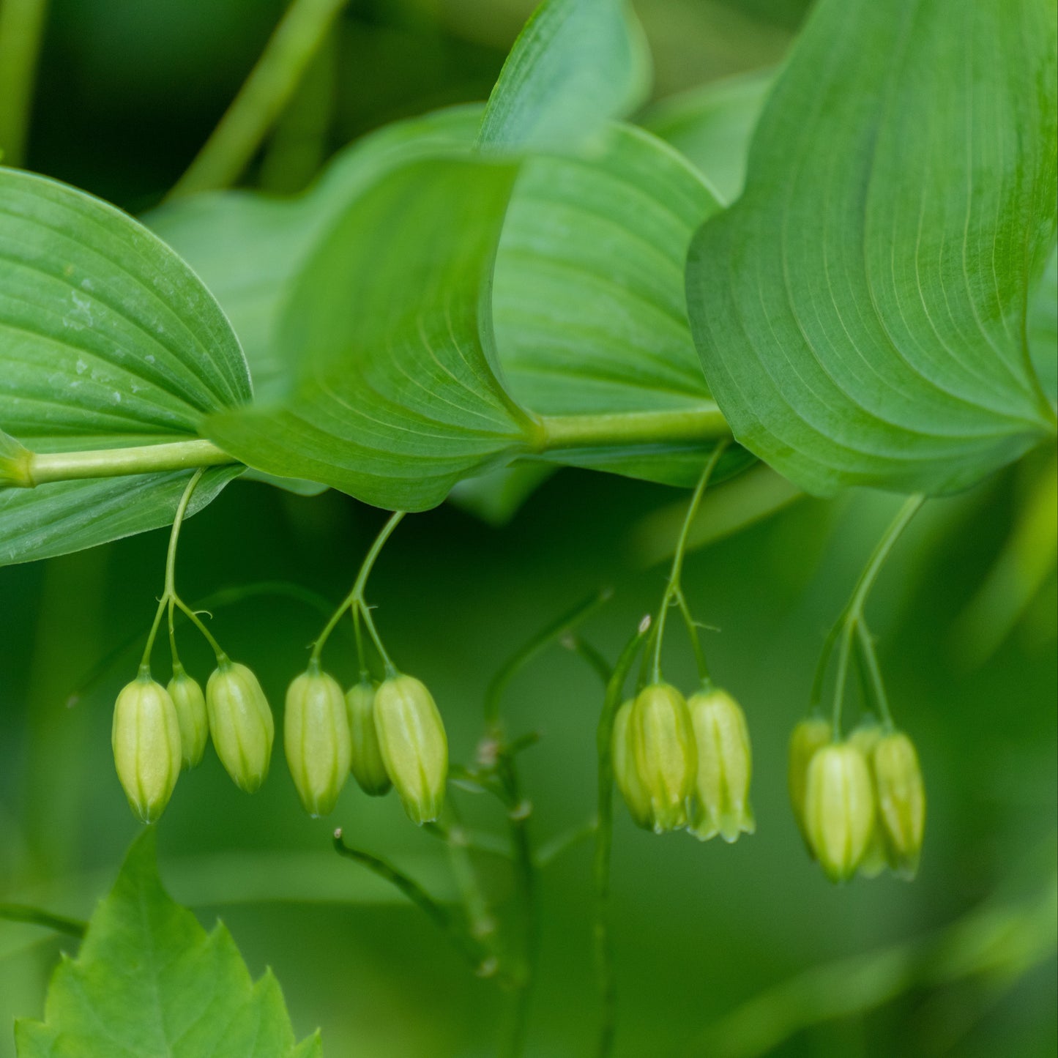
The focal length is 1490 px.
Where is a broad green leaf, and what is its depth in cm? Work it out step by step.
Position in the image: (394, 345)
Edges: (343, 487), (460, 158)
Size in pixels = √((460 − 343)² + (487 − 158)²) = 349 px
Actual size ≈ 3.5 cm
Depth = focal length × actual size ÷ size in pixels = 1490 × 3.5 ÷ 349 = 14.9 cm
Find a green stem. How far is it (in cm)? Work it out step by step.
Position in the image: (678, 559)
Edges: (651, 679), (718, 442)
Size in pixels = √((718 − 651)² + (679 − 442)²) = 246 px
Actual size ≈ 2.9 cm
Depth = focal length × actual size ÷ size in pixels = 1490 × 2.9 ÷ 246 = 17.6 cm
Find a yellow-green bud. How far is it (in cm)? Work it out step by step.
Position in the image: (720, 767)
Edges: (715, 691), (725, 840)
Size in pixels = √((725 − 715)² + (840 − 691)²) = 149 px
Actual size ≈ 1.8 cm
Depth = focal length × actual size ÷ size in pixels = 1490 × 1.8 ÷ 149 = 18.0 cm
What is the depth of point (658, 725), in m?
0.177
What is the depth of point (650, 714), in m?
0.178
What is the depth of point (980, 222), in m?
0.158
